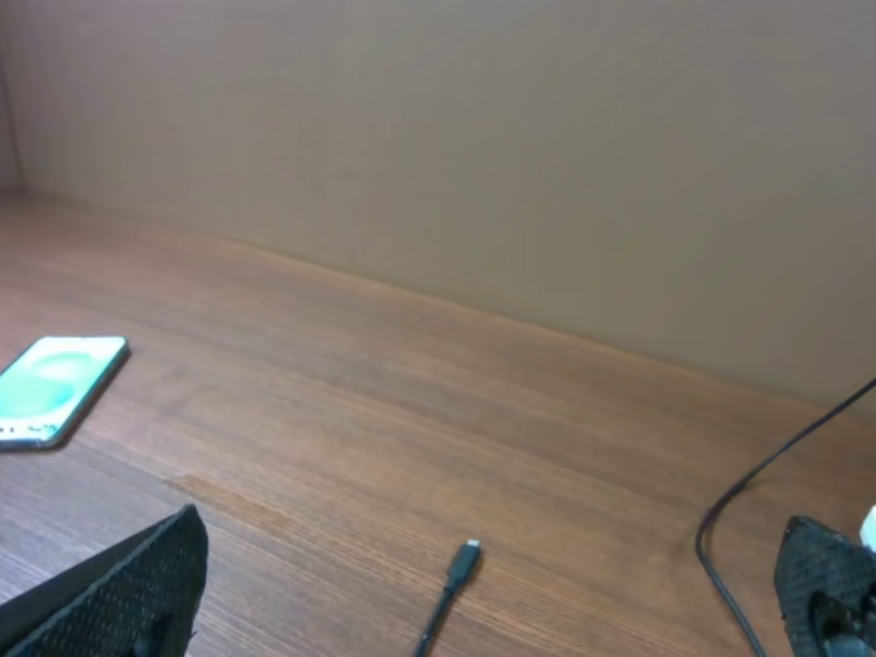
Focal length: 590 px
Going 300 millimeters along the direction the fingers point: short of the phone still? No.
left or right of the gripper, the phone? For alignment with the phone, the direction of travel is left.
